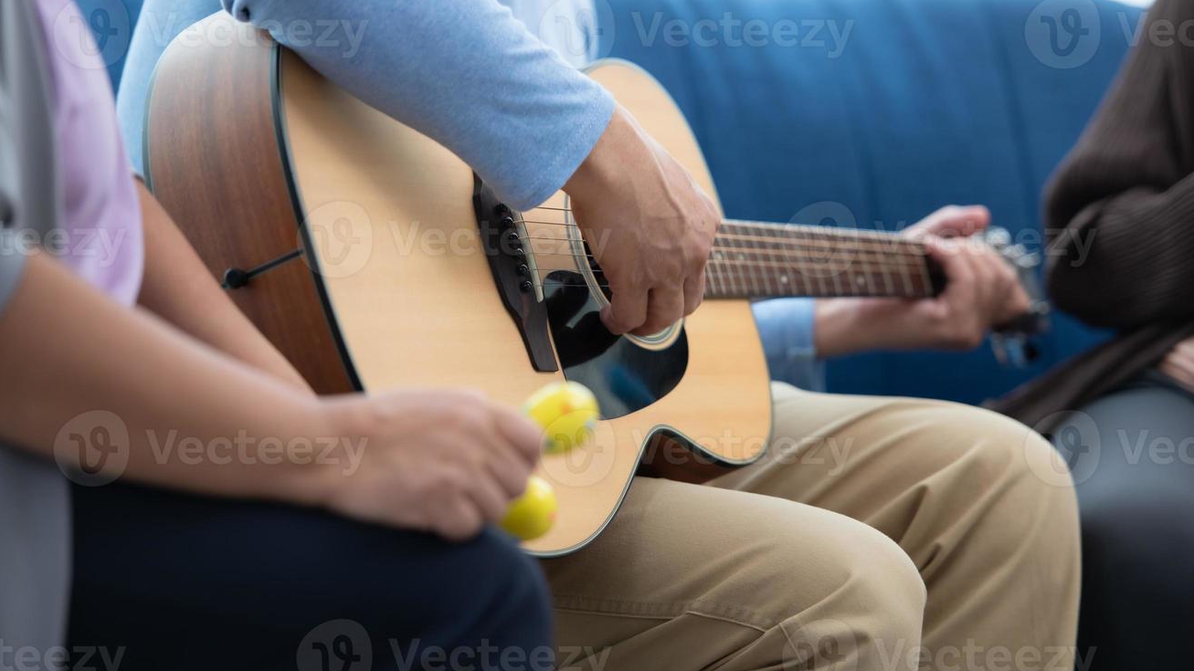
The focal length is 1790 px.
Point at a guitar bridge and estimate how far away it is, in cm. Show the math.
Position in the image: (514, 273)
Opposite edges: (475, 175), (549, 372)
Apparent size = sqrt((549 - 475)^2 + (372 - 175)^2) = 210 px
True size: about 14.8 cm
Distance from the camera = focal length * true size / apparent size = 1790 * 14.8 / 210 = 126.2 cm
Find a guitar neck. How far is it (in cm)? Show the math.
Position in the image: (817, 264)
Opposite edges: (712, 258), (940, 272)
Apparent size = sqrt((940 - 712)^2 + (272 - 258)^2) = 228 px
True size: about 20.8 cm
Distance from the camera = focal length * true size / apparent size = 1790 * 20.8 / 228 = 163.3 cm
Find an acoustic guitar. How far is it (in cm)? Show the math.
Position in the image: (474, 267)
Opposite edges: (146, 143), (764, 374)
Apparent size = sqrt((764 - 146)^2 + (374 - 143)^2) = 660 px
True size: about 45.2 cm
Distance from the camera = focal length * true size / apparent size = 1790 * 45.2 / 660 = 122.6 cm
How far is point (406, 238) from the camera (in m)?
1.216
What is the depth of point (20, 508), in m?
0.917
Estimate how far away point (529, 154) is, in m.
1.216
